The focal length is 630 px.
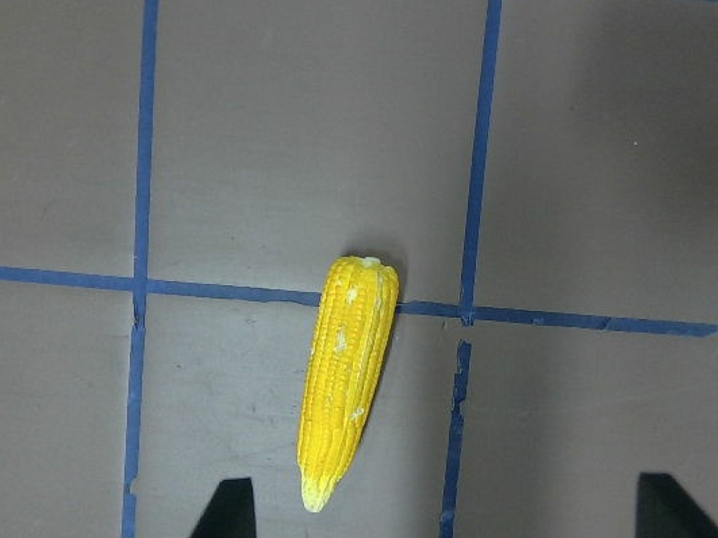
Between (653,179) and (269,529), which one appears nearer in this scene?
(653,179)

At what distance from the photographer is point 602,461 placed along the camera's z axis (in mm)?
463

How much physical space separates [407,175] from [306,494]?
0.236 m

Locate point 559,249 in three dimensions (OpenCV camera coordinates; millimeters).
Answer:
(145, -14, 449)

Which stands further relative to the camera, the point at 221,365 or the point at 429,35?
the point at 221,365

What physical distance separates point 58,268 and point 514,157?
1.120 ft

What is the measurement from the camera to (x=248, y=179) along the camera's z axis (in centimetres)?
45.7

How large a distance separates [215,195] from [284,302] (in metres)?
0.092

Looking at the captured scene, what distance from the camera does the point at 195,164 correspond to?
45.8 centimetres

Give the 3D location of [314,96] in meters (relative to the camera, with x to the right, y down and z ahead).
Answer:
(-0.032, -0.123, 0.448)

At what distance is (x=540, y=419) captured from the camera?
1.516 ft

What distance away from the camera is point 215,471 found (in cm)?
48.1

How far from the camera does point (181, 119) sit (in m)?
0.455

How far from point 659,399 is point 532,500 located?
0.399ft

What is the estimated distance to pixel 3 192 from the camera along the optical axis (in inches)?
18.40

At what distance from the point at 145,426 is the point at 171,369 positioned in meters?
0.048

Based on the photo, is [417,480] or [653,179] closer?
[653,179]

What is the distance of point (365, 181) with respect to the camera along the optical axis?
45.2 cm

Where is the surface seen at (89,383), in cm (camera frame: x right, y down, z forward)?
(-20.0, 8.5, 47.9)

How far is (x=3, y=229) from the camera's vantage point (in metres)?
0.470

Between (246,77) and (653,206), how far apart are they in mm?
305
